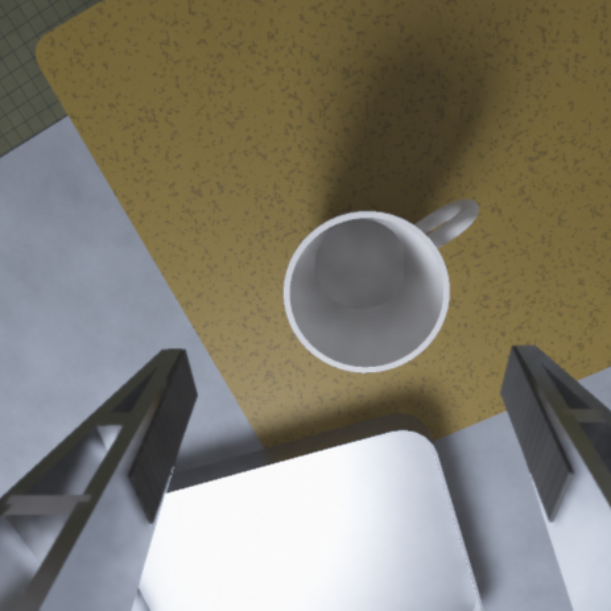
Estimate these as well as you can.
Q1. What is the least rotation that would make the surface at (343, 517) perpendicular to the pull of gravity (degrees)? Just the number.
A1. 0

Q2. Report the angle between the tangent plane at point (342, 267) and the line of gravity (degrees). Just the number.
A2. 90

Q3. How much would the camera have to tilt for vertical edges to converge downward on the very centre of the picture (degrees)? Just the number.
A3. 16

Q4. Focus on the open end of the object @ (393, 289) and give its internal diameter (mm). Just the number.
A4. 85

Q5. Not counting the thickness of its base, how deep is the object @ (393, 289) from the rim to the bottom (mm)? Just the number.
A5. 95

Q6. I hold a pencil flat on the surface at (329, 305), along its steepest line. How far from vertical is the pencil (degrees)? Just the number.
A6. 8

